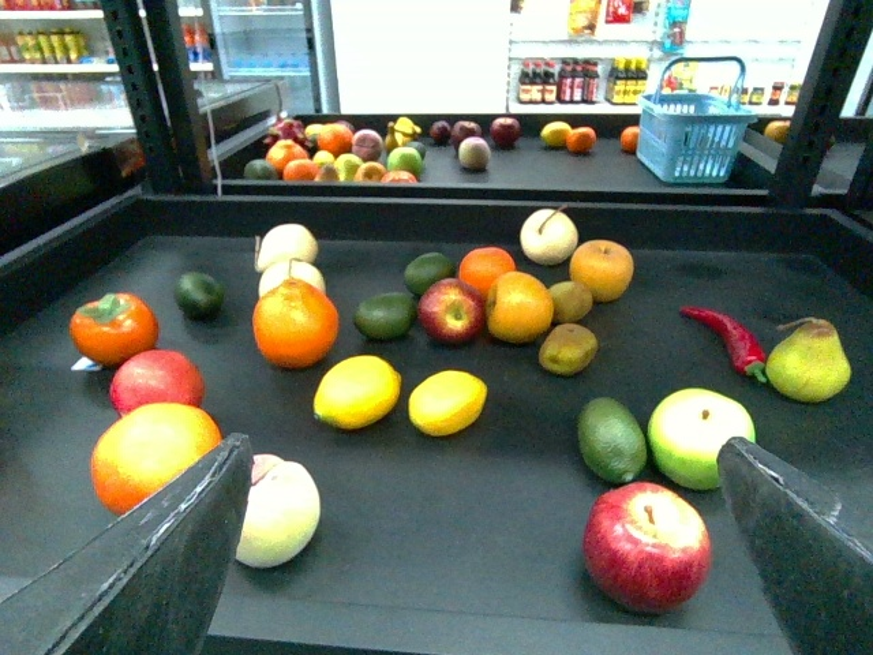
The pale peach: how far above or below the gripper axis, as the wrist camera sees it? down by 23.6 cm
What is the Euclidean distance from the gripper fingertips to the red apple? about 30.2 cm
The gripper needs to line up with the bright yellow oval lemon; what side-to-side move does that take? left by 8.8 cm
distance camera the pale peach about 39.0 cm
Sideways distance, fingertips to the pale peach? left by 12.1 cm
